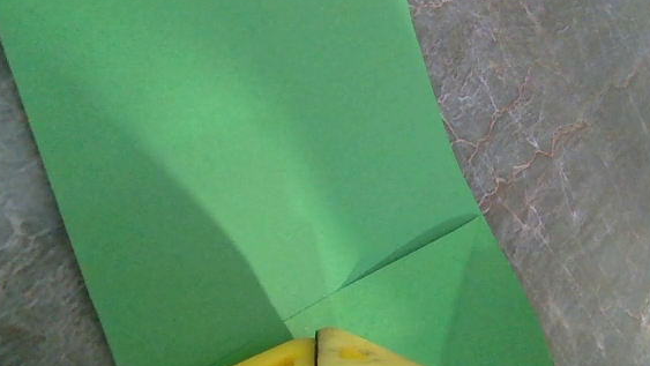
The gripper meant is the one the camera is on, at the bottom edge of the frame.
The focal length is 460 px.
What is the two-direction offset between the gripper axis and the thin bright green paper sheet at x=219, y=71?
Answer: left 0.8 inches, up 2.1 inches
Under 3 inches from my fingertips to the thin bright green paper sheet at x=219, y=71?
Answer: yes
